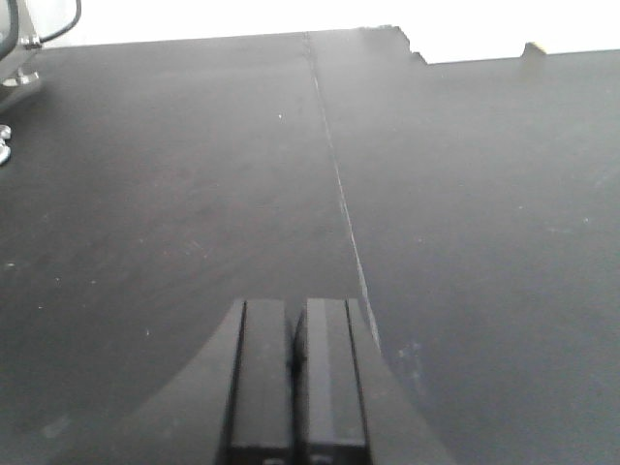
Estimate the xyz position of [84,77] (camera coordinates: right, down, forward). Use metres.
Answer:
(-0.293, -0.183, 0.660)

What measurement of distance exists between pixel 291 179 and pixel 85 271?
0.18 meters

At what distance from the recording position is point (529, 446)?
0.727 ft

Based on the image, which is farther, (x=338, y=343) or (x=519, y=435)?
(x=519, y=435)

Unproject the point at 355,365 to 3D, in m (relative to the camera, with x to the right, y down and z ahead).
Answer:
(0.010, 0.028, 0.088)

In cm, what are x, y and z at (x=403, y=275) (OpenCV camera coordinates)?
(6.9, 4.3, 31.6)

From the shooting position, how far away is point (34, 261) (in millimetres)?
347

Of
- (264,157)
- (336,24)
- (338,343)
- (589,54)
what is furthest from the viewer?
(336,24)

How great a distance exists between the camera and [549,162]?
42.0 cm

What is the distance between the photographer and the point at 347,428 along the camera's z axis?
7.3cm

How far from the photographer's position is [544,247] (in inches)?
13.05

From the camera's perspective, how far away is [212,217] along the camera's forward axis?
0.38 m

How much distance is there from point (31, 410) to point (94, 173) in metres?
0.25

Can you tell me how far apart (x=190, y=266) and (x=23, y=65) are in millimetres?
511

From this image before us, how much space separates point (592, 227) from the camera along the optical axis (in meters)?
0.35

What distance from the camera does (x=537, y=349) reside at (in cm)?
26.4

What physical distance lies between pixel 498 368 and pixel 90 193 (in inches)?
13.69

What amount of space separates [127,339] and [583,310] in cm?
27.1

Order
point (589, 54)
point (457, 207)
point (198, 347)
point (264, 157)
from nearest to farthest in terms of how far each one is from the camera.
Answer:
point (198, 347) → point (457, 207) → point (264, 157) → point (589, 54)

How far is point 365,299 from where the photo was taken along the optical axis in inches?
11.91

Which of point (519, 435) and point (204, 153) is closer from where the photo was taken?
point (519, 435)

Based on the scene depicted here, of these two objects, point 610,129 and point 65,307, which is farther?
point 610,129

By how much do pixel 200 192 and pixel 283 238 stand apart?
102 mm
